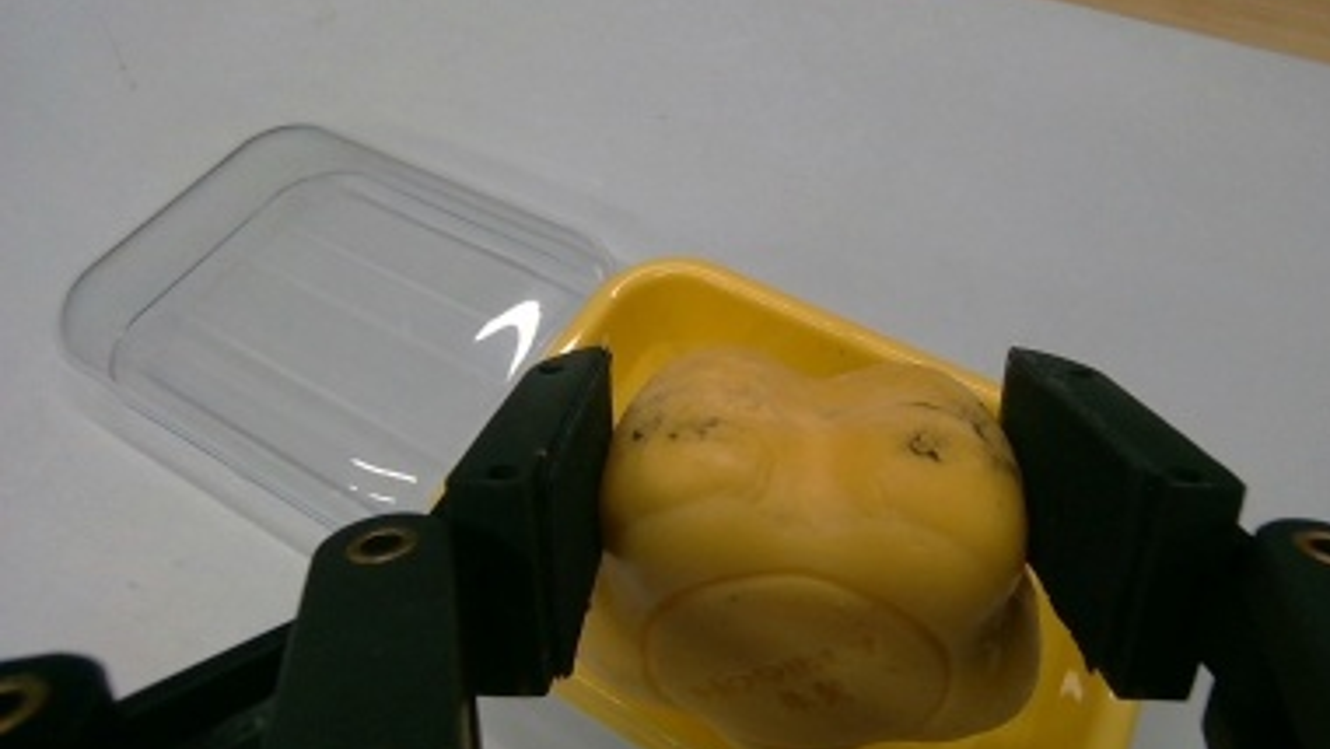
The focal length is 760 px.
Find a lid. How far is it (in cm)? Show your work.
Pixel: (323, 313)
Edge pixels: (208, 451), (425, 172)
Span in the image = sqrt((425 - 208)**2 + (451 - 172)**2) = 353 px
Real span ~ 10.4 cm
Depth = focal length * real span / span in the image = 760 * 10.4 / 353 = 22.4 cm
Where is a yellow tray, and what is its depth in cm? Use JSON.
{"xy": [677, 306], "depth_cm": 17.8}
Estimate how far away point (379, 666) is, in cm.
5.4
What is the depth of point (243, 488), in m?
0.19
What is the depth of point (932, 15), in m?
0.28
